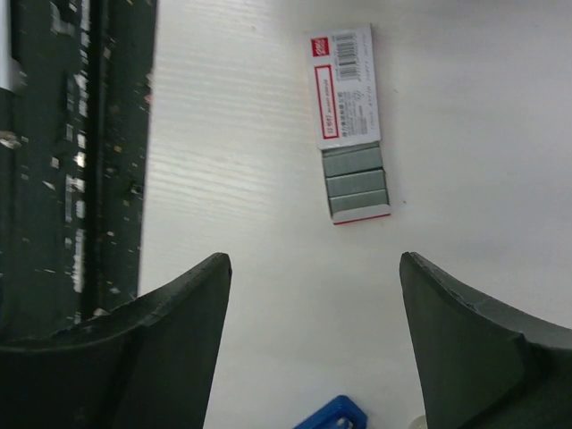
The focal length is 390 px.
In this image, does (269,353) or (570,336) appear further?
(269,353)

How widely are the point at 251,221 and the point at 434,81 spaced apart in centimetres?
14.8

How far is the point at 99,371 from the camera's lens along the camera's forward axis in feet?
0.207

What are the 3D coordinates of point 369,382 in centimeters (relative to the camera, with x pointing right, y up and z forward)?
(6.3, -12.6, 28.6)

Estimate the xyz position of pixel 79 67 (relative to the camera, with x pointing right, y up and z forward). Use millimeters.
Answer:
(-128, 92, 251)

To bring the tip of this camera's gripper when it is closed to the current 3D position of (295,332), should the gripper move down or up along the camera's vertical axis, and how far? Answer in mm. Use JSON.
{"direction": "down", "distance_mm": 69}

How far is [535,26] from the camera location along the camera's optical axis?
0.714 feet

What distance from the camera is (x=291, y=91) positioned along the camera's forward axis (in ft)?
0.795

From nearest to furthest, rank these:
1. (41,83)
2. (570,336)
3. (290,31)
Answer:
(570,336)
(290,31)
(41,83)

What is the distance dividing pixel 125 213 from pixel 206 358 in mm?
189

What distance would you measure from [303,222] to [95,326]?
0.612ft

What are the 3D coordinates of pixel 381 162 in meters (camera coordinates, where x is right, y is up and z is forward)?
(0.060, 0.033, 0.239)

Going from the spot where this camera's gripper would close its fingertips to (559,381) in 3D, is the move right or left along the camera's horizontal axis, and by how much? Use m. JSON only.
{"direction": "right", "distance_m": 0.026}

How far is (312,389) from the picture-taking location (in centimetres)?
29.2

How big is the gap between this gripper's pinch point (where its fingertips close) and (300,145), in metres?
0.118

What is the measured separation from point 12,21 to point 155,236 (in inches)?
6.07

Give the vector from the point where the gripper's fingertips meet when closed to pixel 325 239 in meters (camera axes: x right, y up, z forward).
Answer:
(0.016, 0.000, 0.114)

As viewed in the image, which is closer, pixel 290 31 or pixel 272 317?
pixel 290 31

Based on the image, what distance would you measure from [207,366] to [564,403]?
9.6 cm

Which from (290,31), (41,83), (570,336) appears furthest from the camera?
(41,83)

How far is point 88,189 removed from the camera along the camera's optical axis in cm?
27.3

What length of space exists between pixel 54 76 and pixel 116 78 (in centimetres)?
3.6

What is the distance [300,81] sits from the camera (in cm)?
24.0

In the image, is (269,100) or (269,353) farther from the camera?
(269,353)

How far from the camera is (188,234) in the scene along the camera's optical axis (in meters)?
0.272

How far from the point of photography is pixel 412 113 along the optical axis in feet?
0.779

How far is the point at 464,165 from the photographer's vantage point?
24.1 cm
